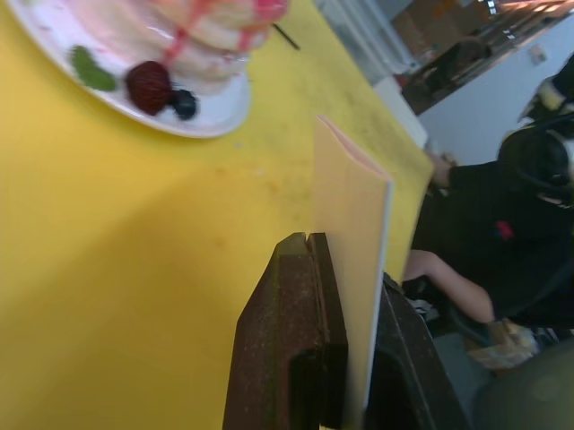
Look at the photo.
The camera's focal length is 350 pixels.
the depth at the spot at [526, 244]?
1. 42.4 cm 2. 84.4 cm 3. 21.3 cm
2. 84.4 cm
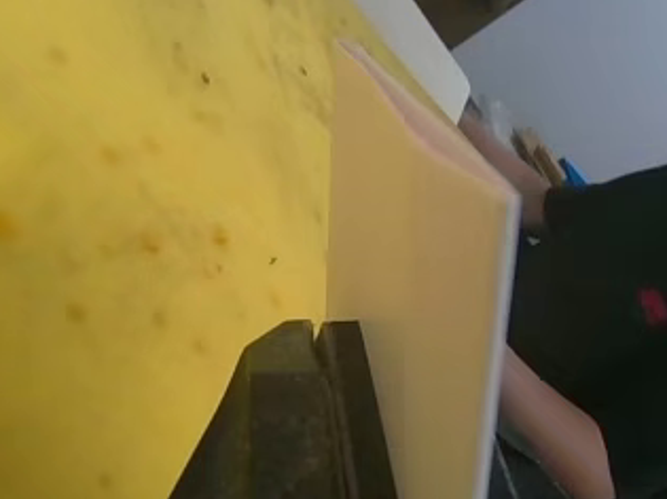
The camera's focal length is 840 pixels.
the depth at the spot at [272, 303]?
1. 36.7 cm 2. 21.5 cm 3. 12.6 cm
2. 21.5 cm
